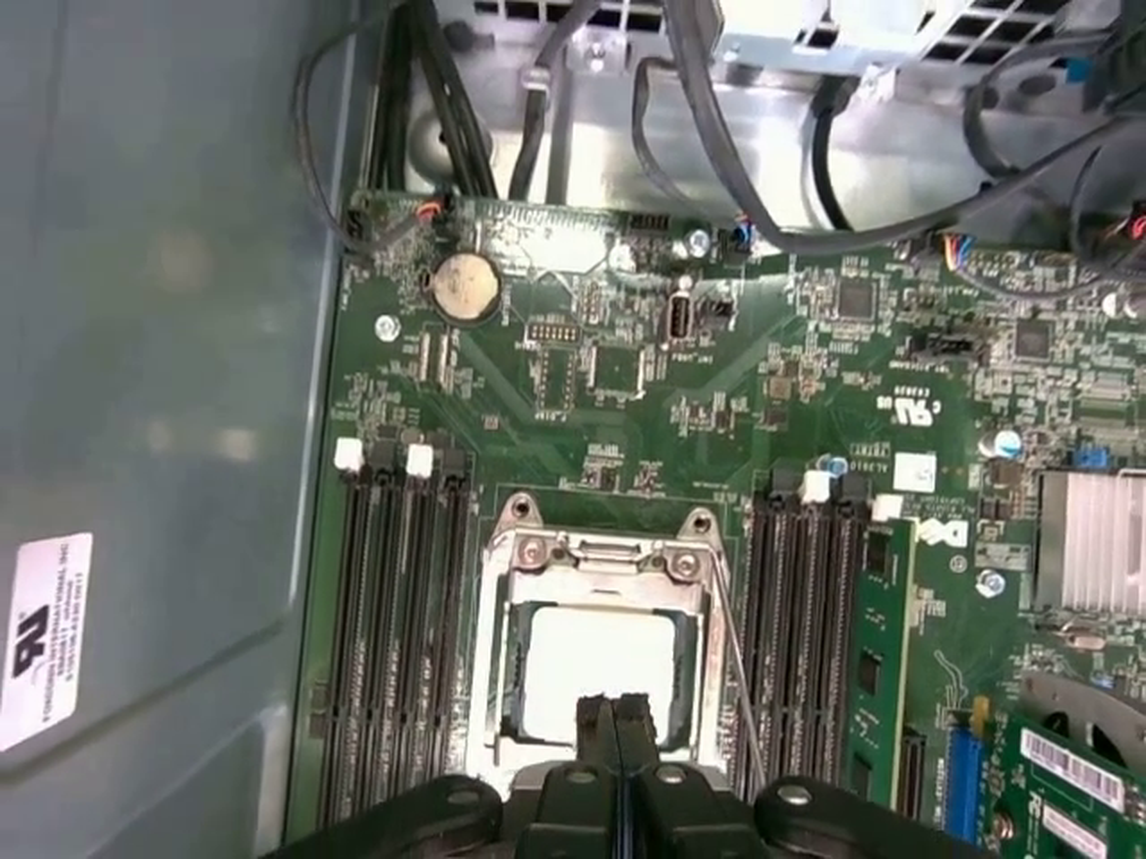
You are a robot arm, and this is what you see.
gripper opening for the round coin battery (cm): 2
the cpu camera distance (cm): 21
